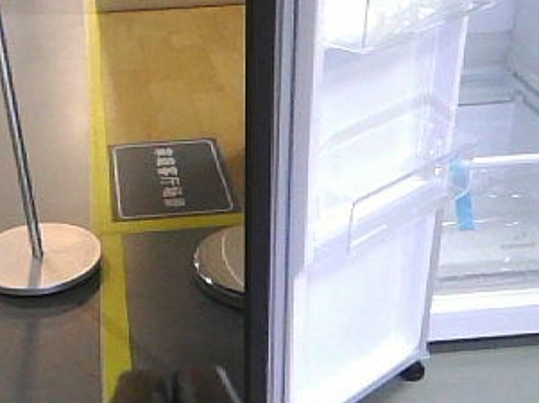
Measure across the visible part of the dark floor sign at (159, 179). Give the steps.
Physical span: about 29.0 cm
Edges: (112, 183), (227, 174)
Apparent span = sqrt((227 - 112)^2 + (183 - 174)^2) = 115 px
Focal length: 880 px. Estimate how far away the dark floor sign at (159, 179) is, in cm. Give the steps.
Distance from the camera = focal length * physical span / apparent span = 880 * 29.0 / 115 = 221.9 cm
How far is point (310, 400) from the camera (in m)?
1.304
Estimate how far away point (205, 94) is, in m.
2.751
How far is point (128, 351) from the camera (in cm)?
161.2
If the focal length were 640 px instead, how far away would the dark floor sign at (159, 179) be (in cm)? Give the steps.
Distance from the camera = focal length * physical span / apparent span = 640 * 29.0 / 115 = 161.4 cm
